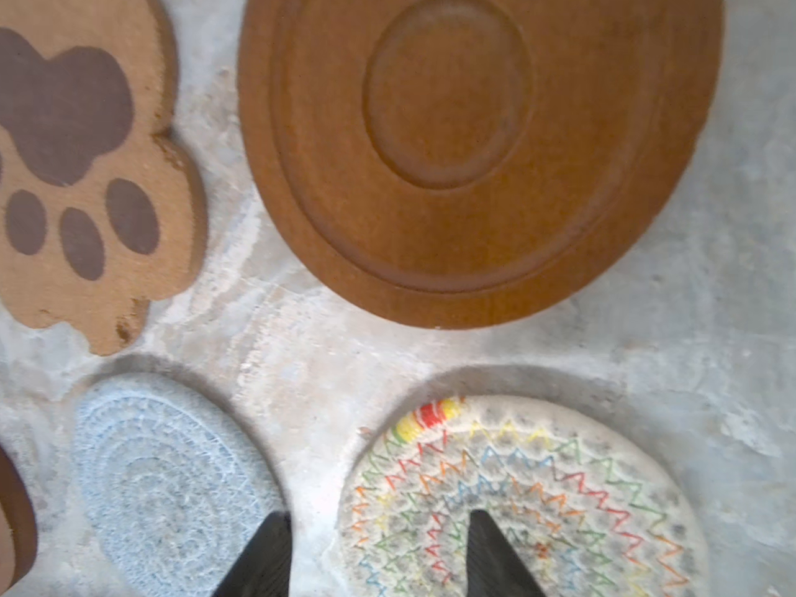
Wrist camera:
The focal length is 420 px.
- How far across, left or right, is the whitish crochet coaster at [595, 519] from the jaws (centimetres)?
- Something like 6.7 cm right.
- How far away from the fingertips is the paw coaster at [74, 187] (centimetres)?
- It measures 13.9 cm.
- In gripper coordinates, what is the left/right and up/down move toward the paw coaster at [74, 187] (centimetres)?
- Shift 9.8 cm left and 5.5 cm up.
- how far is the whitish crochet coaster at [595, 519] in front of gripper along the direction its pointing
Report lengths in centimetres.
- Estimated 1.8 cm.
